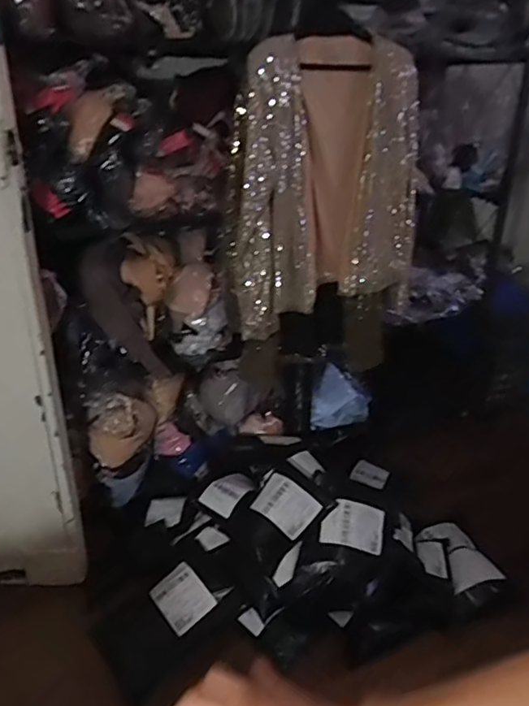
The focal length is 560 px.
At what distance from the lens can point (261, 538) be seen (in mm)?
1195

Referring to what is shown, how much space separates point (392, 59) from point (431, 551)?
1.117 meters

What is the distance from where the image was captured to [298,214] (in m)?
1.211

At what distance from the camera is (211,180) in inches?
47.49

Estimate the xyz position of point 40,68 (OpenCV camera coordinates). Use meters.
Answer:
(-0.392, -0.496, 0.976)

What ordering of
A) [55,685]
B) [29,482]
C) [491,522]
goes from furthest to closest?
[491,522] → [29,482] → [55,685]

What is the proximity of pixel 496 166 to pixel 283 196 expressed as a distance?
2.399 feet

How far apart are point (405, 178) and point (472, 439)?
101.4cm

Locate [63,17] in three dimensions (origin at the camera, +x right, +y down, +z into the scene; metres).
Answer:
(-0.361, -0.604, 1.008)

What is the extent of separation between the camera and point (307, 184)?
1198mm

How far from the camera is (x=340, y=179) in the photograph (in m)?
1.243

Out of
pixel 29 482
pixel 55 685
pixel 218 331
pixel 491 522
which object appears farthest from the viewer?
pixel 491 522

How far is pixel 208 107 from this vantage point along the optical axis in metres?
1.156

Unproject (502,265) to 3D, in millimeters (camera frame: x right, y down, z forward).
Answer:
(835, -308, 1976)

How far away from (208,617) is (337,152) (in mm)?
1028

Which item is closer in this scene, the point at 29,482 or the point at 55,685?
the point at 55,685

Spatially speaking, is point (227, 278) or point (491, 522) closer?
point (227, 278)

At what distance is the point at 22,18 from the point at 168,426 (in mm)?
940

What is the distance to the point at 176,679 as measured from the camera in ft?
3.652

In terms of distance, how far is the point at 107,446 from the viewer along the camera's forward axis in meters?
1.344

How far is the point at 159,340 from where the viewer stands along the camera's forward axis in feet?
4.619

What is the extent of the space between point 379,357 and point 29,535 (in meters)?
0.969

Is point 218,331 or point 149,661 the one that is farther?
point 218,331
